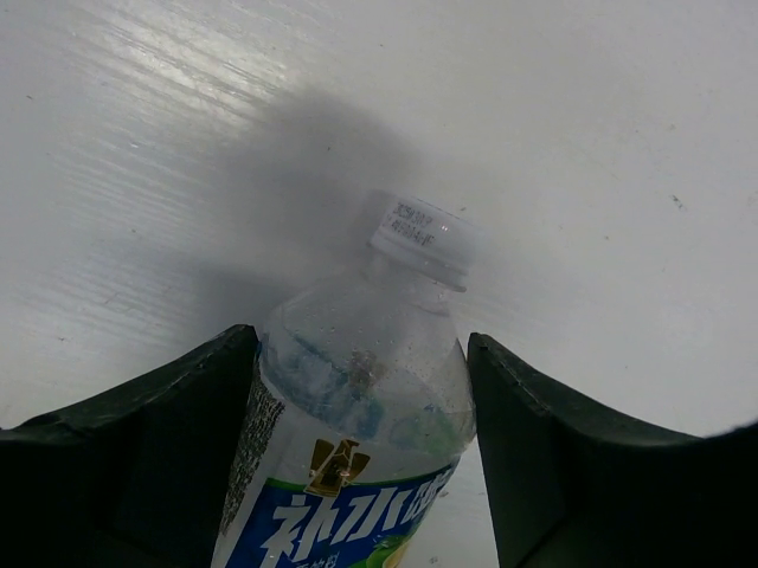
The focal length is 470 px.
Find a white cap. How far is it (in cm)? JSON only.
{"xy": [421, 237], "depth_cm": 16.8}
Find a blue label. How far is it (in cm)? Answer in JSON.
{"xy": [344, 521], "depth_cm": 11.4}
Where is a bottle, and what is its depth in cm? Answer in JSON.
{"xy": [355, 402], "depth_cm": 12.0}
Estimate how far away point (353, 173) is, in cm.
15.8
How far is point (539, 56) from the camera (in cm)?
16.0
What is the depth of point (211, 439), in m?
0.11
